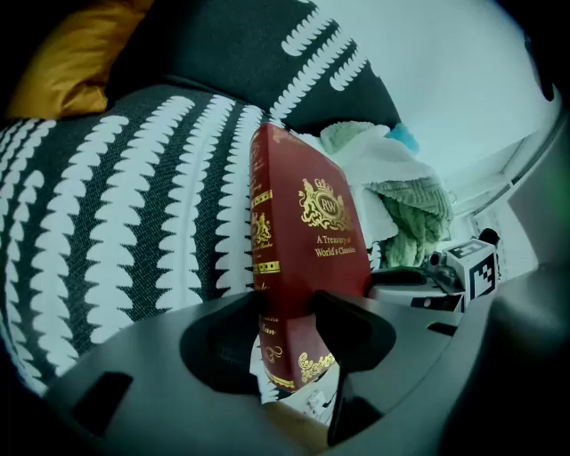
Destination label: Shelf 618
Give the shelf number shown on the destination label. Shelf 618
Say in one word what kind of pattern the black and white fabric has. Striped
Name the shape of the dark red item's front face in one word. Rectangular
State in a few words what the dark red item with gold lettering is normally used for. Reading
Need depth of the spot at 192,230 from the camera. Measure in cm. About 11.3cm
